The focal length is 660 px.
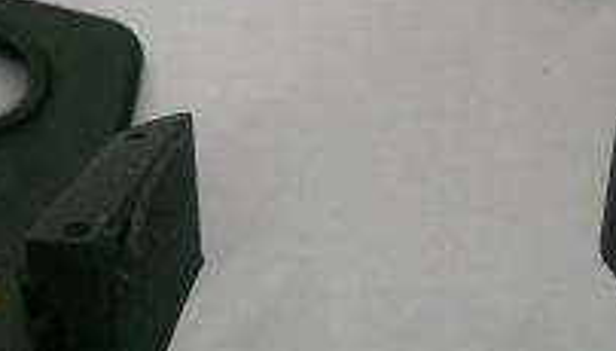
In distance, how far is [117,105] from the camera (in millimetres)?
187

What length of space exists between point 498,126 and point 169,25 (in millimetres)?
126

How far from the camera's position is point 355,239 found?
202 mm

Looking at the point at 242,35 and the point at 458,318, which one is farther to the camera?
the point at 242,35

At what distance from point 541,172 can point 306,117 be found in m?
0.09

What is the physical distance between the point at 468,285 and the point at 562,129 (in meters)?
0.09

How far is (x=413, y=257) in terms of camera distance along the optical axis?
0.21m

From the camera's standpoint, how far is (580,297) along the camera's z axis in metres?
0.22

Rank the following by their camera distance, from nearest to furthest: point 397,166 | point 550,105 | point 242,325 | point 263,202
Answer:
point 242,325 < point 263,202 < point 397,166 < point 550,105

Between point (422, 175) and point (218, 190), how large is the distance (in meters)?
0.07

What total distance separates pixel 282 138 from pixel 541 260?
0.10 metres

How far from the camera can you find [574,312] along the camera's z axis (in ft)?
0.72

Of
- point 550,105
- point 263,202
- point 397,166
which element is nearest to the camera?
point 263,202

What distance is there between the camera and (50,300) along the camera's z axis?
0.07 m

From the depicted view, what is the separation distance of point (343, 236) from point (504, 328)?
0.192 feet

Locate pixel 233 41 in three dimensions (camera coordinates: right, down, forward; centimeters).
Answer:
(-2.5, -4.6, 22.5)

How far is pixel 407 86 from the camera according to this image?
0.24m

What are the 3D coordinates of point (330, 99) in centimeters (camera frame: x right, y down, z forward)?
(0.8, -2.6, 22.7)

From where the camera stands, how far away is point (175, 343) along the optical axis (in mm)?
169

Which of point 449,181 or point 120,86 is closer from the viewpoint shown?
point 120,86

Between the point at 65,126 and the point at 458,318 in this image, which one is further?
the point at 458,318

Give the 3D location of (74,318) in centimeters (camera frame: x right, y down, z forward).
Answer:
(-2.6, 1.6, 7.4)

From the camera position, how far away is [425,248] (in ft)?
0.69
